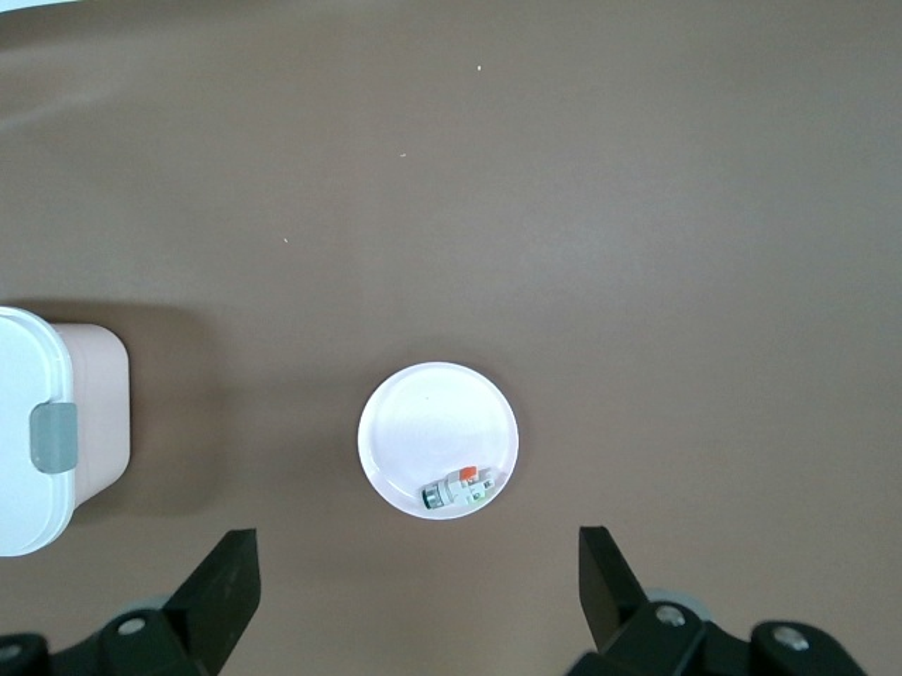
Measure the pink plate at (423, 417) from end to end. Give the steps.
Actual span ≈ 18.3 cm
Edges: (358, 441), (517, 441)
Apparent span = 517 − 358 = 159 px
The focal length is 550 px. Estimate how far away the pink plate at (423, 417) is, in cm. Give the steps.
Depth = focal length × actual span ÷ apparent span = 550 × 18.3 ÷ 159 = 63.3 cm
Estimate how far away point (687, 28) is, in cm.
59.4
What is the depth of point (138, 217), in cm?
63.9
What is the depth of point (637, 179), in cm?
60.9
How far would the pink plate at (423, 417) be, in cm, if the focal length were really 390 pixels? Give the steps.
Depth = focal length × actual span ÷ apparent span = 390 × 18.3 ÷ 159 = 44.9 cm
